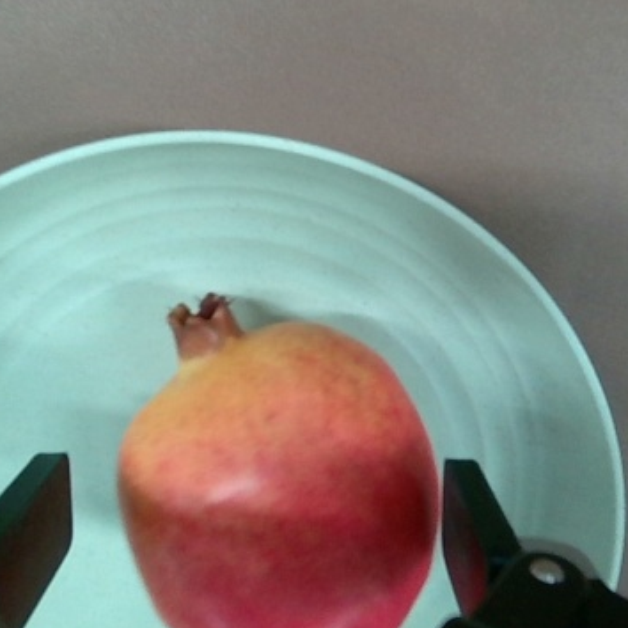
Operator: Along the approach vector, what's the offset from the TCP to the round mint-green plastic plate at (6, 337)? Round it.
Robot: 3 cm
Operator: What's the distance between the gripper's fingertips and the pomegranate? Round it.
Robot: 3 cm
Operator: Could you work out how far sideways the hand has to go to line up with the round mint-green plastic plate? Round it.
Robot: Left by 7 cm
